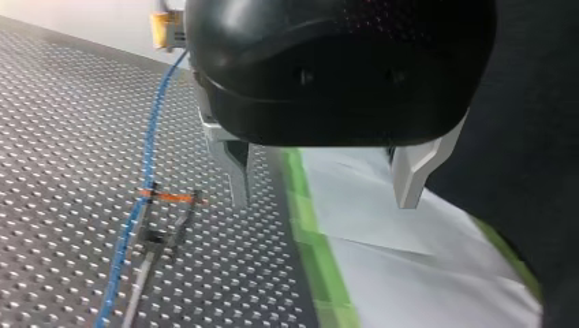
Query: Camera distance of the spot at column 38, row 45? No need to be exact.
Result: 70 cm
Query: What's the depth of the spot at column 44, row 282 in this frame? No need to be exact.
Result: 36 cm
Query: In this picture, how far from the camera is the spot at column 12, row 159? No need to be exact.
Result: 46 cm
Query: Which is more close to camera, the spot at column 485, row 212 or the spot at column 516, row 275?
Result: The spot at column 516, row 275
Query: Depth estimate for the spot at column 305, row 275, please. No need to be exact.
Result: 50 cm
